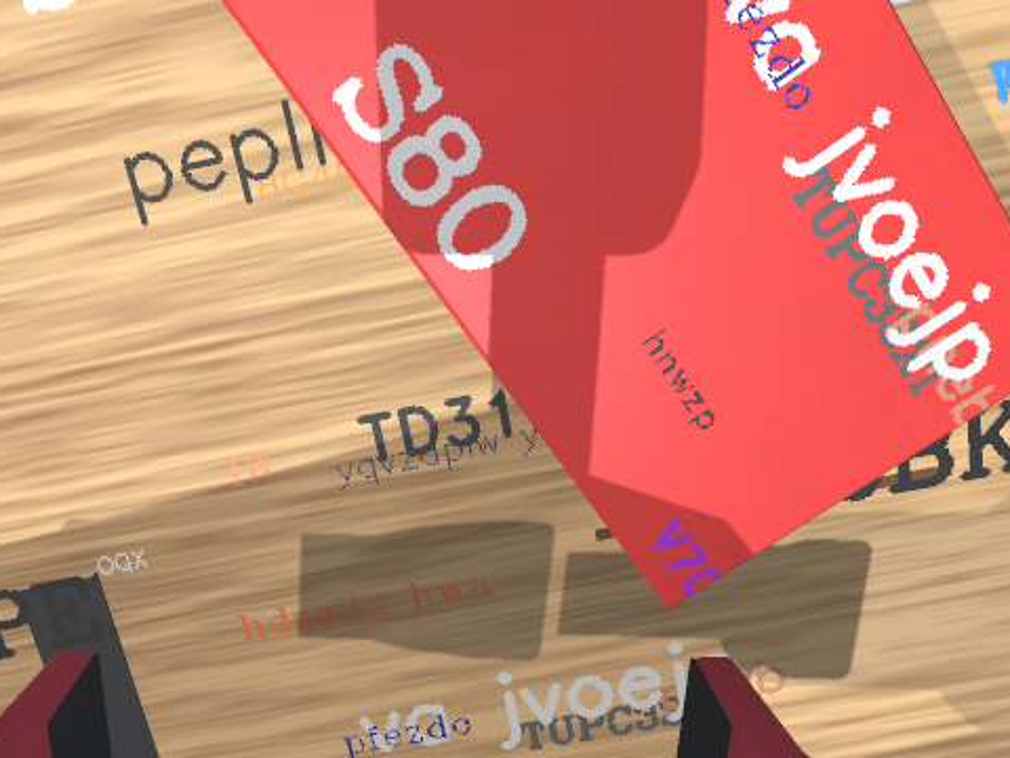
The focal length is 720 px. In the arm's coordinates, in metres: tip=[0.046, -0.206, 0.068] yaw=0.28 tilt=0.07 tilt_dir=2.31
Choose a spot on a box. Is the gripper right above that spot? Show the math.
Box: pixel (684, 241)
Going straight down, the gripper lands at: (409, 599)
Gap right in the image ≈ 0.040 m
Gap up in the image ≈ 0.075 m
Image right, in the arm's axes = (cos(yaw), sin(yaw)) = (cos(0.28), sin(0.28)) = (0.961, 0.276)
Image up, in the arm's axes = (-sin(yaw), cos(yaw)) = (-0.276, 0.961)
Move = gap right × image right + gap up × image up = 0.040 × (0.961, 0.276) + 0.075 × (-0.276, 0.961) = (0.018, 0.083) m
Goal = tip + move = (0.046, -0.206) + (0.018, 0.083) = (0.064, -0.123) m
Distance to move = √(0.018² + 0.083²) = 0.085 m
Lined up (within 0.02 m)? 0.085 ≥ 0.02, so no
